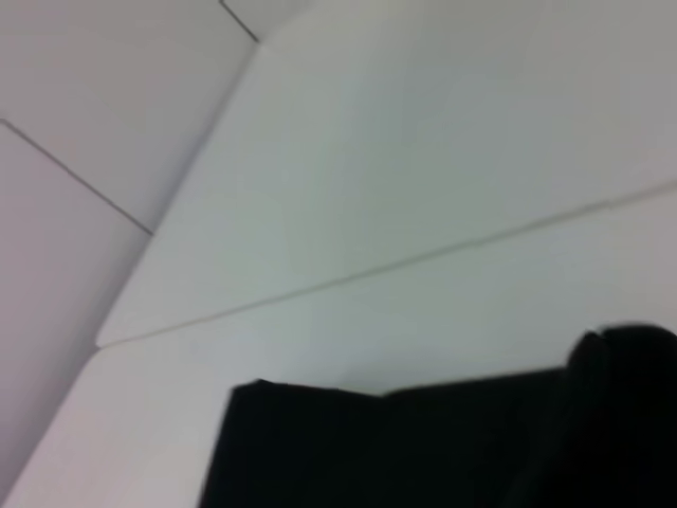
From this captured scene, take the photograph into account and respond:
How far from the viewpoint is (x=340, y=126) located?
0.63 metres

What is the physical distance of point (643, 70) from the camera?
1.211ft

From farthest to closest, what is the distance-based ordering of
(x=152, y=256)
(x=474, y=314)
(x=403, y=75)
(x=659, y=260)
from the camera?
(x=152, y=256) → (x=403, y=75) → (x=474, y=314) → (x=659, y=260)

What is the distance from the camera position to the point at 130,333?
677 mm

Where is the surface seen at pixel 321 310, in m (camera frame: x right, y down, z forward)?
(-0.017, 0.039, 0.451)

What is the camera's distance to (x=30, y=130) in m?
0.77

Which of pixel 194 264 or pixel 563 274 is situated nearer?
pixel 563 274

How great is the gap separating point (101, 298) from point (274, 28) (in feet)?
1.67

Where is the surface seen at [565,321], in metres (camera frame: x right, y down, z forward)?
(0.103, 0.031, 0.300)

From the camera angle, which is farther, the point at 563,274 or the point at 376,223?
the point at 376,223

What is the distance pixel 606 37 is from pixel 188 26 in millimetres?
701

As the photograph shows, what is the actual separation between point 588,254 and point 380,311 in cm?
13.5

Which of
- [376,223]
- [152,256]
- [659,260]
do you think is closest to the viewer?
[659,260]

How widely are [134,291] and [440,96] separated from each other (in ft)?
1.42

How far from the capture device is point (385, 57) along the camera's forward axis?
651mm

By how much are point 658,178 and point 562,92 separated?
0.384 ft

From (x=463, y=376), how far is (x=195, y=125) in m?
0.72

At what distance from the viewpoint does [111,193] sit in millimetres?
831

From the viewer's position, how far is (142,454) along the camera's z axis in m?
0.50

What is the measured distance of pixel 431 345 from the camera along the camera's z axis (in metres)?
0.35

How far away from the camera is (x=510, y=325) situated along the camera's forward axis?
1.055 feet

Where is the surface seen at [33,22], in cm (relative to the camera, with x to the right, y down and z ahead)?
(-38.2, -28.5, 79.4)

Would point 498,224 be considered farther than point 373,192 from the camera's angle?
No
